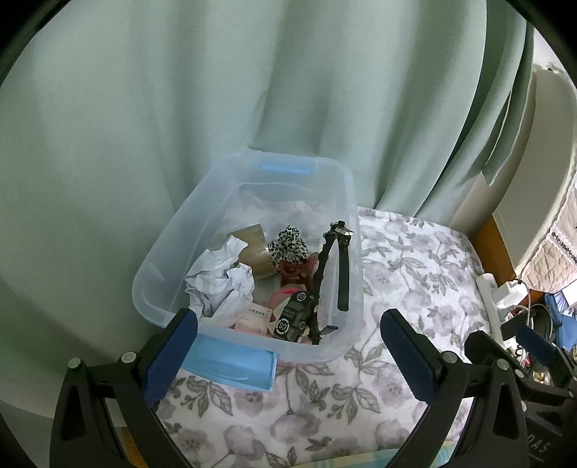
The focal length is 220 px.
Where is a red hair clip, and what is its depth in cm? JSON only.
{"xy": [298, 272], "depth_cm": 35.8}
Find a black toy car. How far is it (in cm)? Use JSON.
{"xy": [294, 317], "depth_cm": 25.2}
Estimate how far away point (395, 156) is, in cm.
39.1
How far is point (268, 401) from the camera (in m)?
0.247
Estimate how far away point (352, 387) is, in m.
0.260
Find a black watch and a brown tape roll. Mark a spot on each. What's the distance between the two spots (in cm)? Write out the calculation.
Black watch: pixel (343, 266), depth ≈ 18.4 cm
Brown tape roll: pixel (256, 248), depth ≈ 31.7 cm
Difference across the image ≈ 9.3 cm
Depth difference = 31.7 - 18.4 = 13.3 cm
Distance = √(difference across the image² + depth difference²) = √(9.3² + 13.3²) = 16.2 cm
